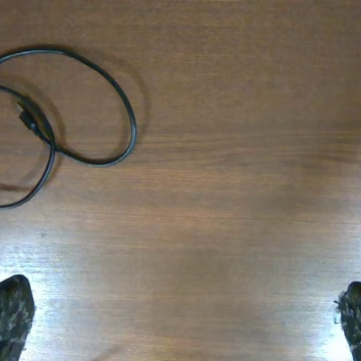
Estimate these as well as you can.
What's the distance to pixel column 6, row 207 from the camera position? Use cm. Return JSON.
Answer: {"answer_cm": 38.9}
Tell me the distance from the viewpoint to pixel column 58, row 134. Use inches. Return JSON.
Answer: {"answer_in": 14.6}
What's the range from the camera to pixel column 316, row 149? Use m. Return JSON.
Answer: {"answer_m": 0.351}
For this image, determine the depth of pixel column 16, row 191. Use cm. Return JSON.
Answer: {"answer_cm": 38.8}
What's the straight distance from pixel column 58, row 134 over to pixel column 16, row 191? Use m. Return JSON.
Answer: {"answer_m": 0.086}
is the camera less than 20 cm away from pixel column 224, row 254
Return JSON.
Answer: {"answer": false}
